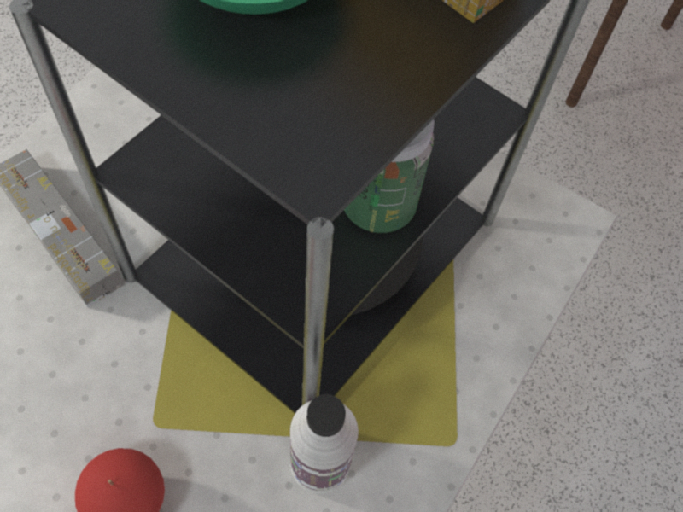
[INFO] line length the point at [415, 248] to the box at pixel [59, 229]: 37.1 cm
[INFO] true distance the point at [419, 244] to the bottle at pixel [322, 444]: 29.1 cm
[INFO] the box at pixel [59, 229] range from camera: 81.1 cm
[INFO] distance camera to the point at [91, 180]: 65.6 cm
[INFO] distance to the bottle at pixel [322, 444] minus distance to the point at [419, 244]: -22.2 cm
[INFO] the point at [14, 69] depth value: 180.5 cm
